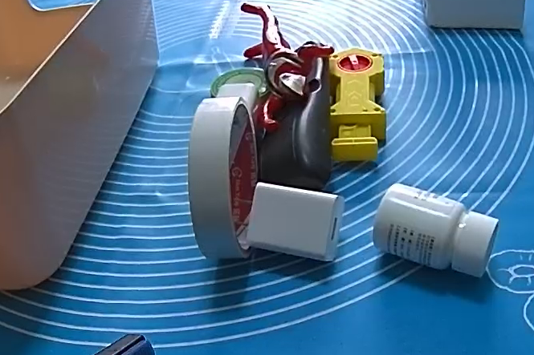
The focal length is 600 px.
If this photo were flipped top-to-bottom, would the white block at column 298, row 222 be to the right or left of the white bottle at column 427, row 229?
left
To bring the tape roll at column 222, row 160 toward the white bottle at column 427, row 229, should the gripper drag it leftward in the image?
no
